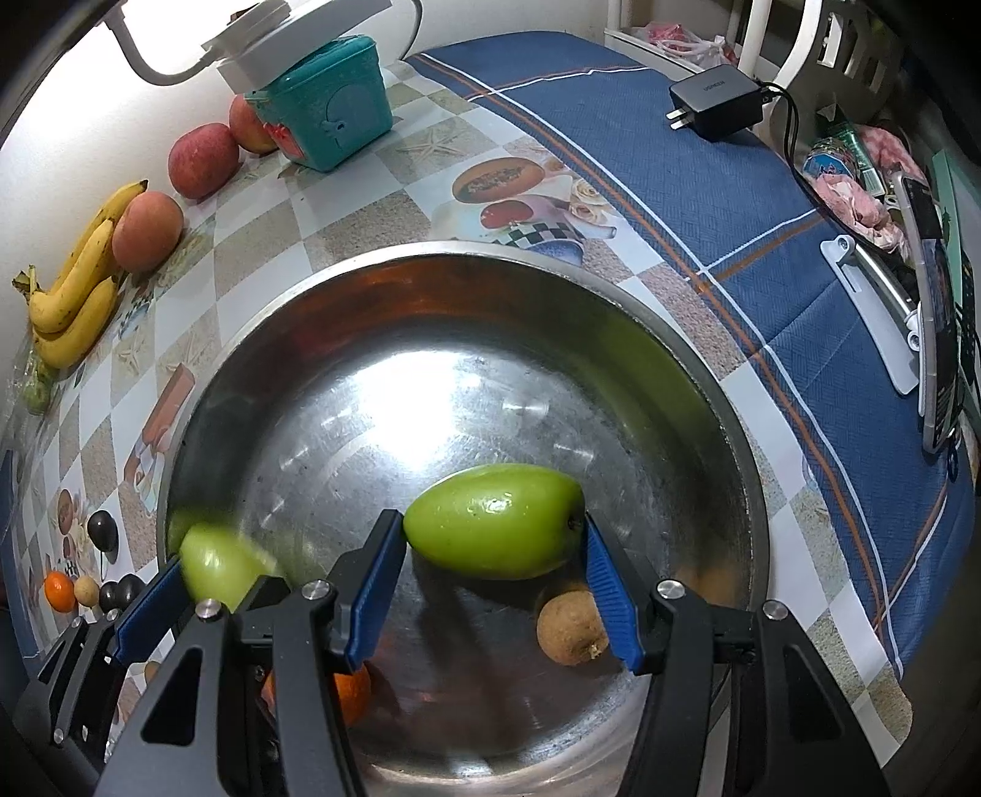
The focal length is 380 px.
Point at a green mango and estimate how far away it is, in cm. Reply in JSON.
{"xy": [488, 521], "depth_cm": 9.8}
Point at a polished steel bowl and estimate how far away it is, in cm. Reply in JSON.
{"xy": [403, 366], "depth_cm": 15.3}
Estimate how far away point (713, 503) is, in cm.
10.7
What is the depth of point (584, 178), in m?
0.176
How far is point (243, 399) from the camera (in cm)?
13.9
